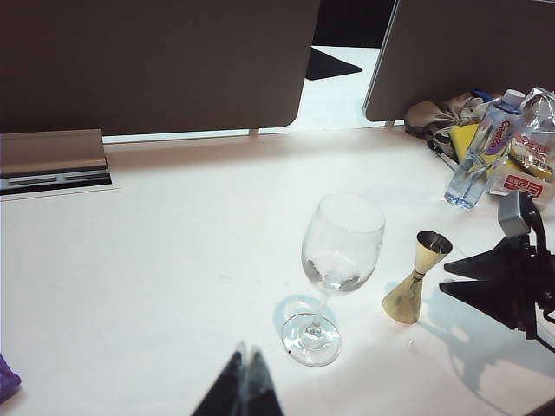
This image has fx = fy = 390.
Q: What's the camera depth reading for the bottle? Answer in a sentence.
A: In camera coordinates, the bottle has a depth of 69.1cm.
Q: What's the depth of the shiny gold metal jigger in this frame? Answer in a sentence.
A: The camera is separated from the shiny gold metal jigger by 53.4cm.
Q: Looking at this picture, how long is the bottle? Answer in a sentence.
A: From one end to the other, the bottle is roughly 23.9cm.
